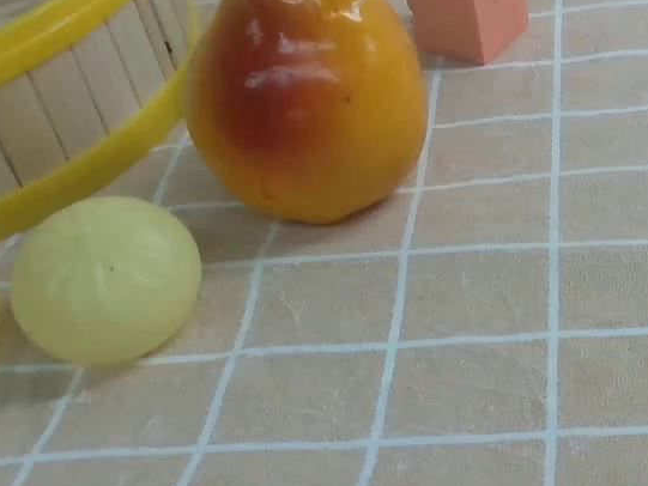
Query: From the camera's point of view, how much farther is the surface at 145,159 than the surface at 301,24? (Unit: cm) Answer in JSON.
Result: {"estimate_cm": 10.4}
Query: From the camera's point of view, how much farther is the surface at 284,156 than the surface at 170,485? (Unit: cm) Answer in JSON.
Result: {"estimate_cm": 4.7}
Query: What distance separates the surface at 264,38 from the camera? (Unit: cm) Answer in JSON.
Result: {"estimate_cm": 33.4}
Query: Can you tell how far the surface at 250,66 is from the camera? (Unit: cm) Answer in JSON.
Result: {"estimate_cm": 33.5}
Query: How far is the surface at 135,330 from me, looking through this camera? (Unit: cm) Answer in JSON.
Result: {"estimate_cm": 33.2}
